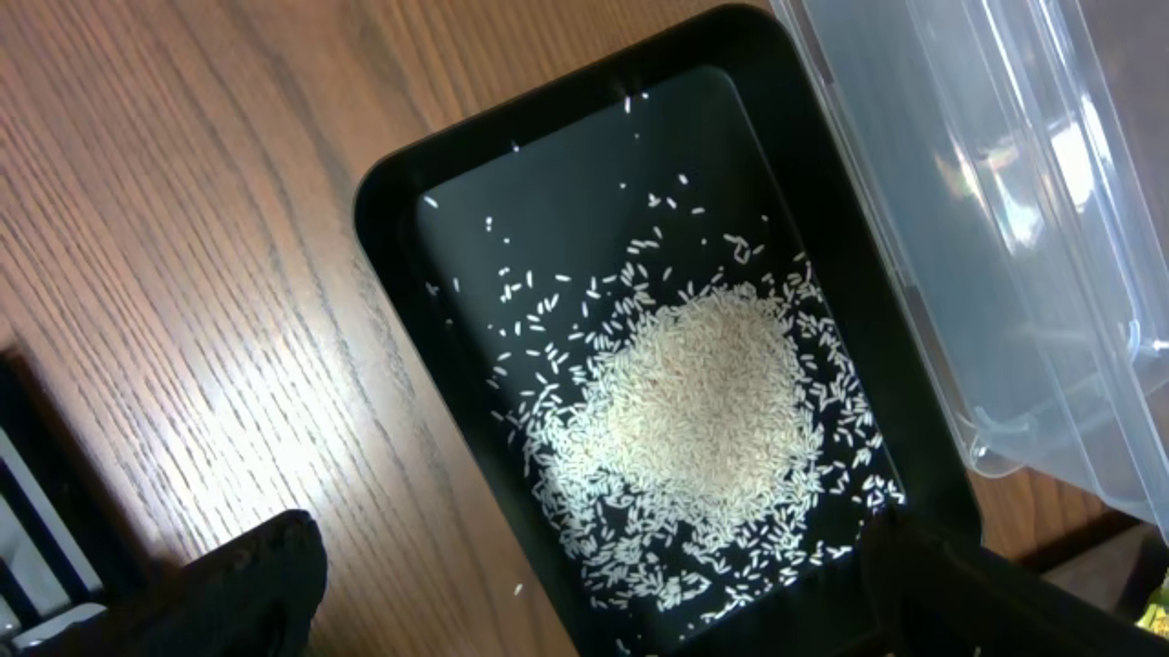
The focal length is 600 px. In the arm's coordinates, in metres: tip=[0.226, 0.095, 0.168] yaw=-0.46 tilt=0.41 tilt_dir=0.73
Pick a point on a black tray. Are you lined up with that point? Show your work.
Black tray: pixel (716, 66)
Spot straight below the gripper: (523, 376)
Offset right in the picture ~ 0.085 m
Offset up in the picture ~ 0.139 m
Picture right, in the arm's axes = (cos(yaw), sin(yaw)) = (cos(-0.46), sin(-0.46)) = (0.896, -0.444)
Picture up, in the arm's axes = (-sin(yaw), cos(yaw)) = (0.444, 0.896)
Move = offset right * picture right + offset up * picture up = 0.085 * (0.896, -0.444) + 0.139 * (0.444, 0.896) = (0.138, 0.087) m
Target = tip + move = (0.226, 0.095) + (0.138, 0.087) = (0.364, 0.182) m
Distance to move = sqrt(0.138**2 + 0.087**2) = 0.163 m
Lined up (within 0.02 m)? 0.163 >= 0.02, so no
